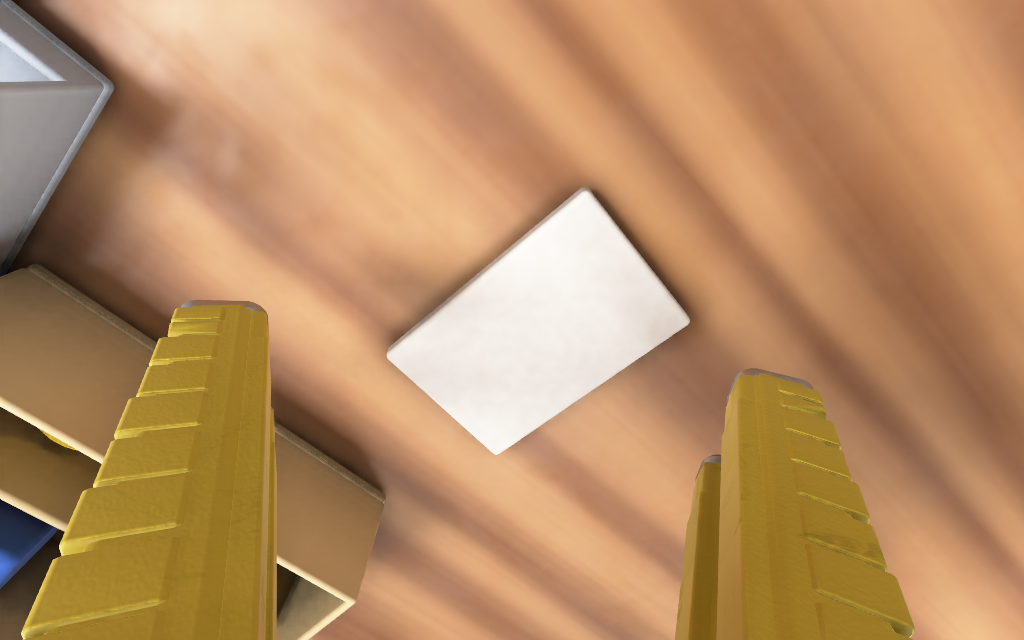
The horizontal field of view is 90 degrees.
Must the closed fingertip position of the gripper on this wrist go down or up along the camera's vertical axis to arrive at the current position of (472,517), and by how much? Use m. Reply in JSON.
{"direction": "down", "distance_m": 0.064}

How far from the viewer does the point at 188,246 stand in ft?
0.56

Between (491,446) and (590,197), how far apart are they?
101 mm

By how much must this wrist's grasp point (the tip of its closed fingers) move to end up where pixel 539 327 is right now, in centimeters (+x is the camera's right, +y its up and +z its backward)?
(1.3, 2.1, -3.0)

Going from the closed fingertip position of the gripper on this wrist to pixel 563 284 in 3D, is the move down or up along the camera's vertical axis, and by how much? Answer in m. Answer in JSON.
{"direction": "up", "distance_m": 0.035}

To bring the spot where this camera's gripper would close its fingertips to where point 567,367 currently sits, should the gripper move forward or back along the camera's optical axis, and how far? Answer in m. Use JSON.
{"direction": "forward", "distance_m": 0.037}

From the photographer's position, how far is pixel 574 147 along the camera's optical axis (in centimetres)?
15.7

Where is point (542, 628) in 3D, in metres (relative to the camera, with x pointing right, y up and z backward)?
(0.015, -0.155, -0.258)

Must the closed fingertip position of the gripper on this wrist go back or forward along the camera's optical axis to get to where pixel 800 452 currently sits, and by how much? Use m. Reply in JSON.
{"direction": "back", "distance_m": 0.041}

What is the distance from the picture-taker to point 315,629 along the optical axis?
179mm

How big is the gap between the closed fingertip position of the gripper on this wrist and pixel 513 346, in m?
0.04

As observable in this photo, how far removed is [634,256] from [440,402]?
0.283ft

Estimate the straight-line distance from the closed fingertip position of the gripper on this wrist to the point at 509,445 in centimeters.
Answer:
5.8

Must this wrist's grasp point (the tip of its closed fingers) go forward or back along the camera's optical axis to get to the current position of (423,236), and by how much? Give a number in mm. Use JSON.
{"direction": "forward", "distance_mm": 24}

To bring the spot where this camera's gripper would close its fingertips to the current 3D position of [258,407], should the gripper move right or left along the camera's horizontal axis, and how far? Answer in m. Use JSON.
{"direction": "left", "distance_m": 0.043}

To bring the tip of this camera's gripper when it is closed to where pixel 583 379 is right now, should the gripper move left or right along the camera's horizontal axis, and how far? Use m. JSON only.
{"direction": "right", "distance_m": 0.029}

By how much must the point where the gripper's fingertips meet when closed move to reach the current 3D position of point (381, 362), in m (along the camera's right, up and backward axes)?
(-0.045, 0.007, -0.045)

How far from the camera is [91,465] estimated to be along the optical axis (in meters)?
0.20

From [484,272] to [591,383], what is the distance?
0.185 feet

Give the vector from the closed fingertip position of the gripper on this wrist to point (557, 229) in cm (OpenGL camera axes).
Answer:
(1.8, 5.1, -1.5)
